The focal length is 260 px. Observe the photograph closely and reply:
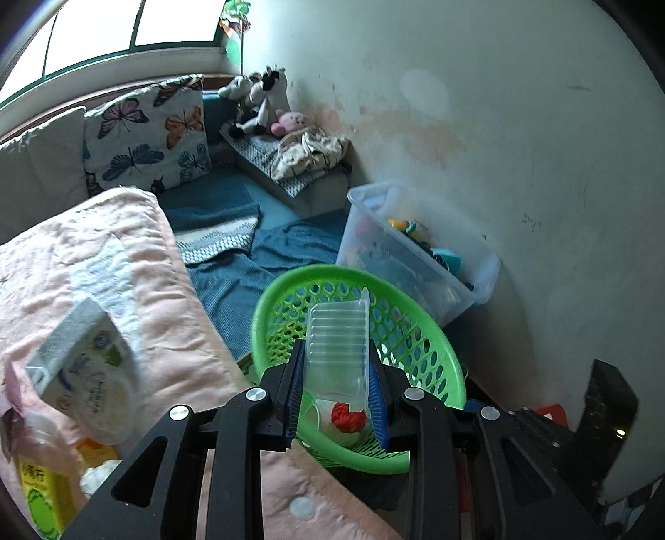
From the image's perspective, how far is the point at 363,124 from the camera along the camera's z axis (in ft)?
2.750

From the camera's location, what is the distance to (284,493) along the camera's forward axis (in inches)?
6.15

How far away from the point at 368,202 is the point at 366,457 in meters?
0.686

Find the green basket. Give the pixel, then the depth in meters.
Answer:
(432,323), 0.353 meters

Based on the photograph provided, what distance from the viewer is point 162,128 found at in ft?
2.346

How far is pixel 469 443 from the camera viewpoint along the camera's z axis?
0.060m

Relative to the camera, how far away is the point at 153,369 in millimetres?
189

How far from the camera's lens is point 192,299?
0.265 meters

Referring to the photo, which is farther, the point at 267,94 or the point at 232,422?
the point at 267,94

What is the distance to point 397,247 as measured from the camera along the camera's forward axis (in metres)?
0.608

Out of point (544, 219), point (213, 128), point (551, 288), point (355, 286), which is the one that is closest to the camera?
point (355, 286)

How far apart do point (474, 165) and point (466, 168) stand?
0.030m

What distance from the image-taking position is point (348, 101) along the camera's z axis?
0.827 meters

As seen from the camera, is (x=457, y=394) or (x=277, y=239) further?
(x=277, y=239)

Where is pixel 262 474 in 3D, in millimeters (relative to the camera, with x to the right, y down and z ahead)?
(-57, 159, 163)

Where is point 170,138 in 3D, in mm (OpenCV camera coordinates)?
(-653, -586, 765)

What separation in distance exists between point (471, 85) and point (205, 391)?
0.929 m

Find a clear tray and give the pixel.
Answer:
[338, 349]

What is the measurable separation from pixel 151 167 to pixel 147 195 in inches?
24.25
